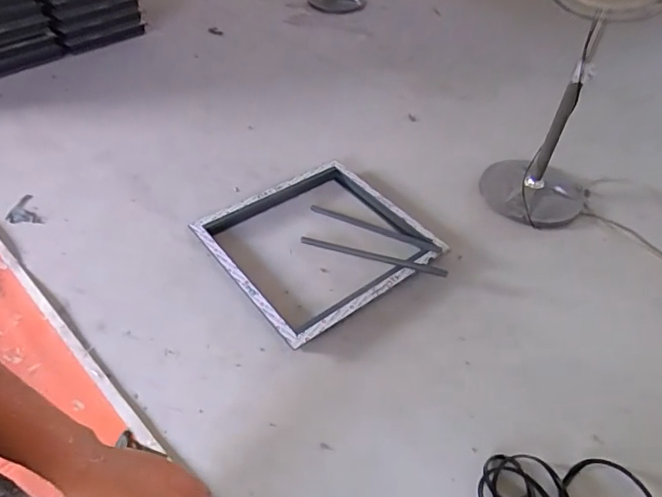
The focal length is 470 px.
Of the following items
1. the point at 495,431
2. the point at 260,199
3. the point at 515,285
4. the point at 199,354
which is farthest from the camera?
the point at 260,199

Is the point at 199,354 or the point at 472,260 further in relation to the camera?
the point at 472,260

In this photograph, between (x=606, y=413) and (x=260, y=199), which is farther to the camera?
(x=260, y=199)

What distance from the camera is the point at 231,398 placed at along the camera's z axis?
1411 millimetres

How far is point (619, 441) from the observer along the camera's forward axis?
1.35 metres

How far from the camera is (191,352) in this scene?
1.51 meters

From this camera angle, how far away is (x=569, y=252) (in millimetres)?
1810

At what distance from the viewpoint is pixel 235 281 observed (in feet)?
5.47

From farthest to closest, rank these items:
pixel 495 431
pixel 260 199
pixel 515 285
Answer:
pixel 260 199 → pixel 515 285 → pixel 495 431

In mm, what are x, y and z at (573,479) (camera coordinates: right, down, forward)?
(654, 623, 1280)

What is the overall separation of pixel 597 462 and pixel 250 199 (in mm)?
1510

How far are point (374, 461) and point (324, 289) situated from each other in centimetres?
63.0

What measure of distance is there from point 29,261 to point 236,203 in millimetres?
808

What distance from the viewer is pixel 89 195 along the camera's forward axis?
6.783 feet

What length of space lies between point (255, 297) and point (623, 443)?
118.1 centimetres

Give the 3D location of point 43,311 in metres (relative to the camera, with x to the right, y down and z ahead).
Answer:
(-0.986, 0.217, 1.603)

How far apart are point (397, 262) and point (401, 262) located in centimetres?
1.5

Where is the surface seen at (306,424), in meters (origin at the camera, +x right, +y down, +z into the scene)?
(-0.071, 0.514, 1.380)

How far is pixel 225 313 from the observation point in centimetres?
158.4

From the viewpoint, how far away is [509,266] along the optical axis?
179.7cm

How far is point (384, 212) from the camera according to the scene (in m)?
1.95

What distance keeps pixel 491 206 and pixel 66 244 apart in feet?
5.84
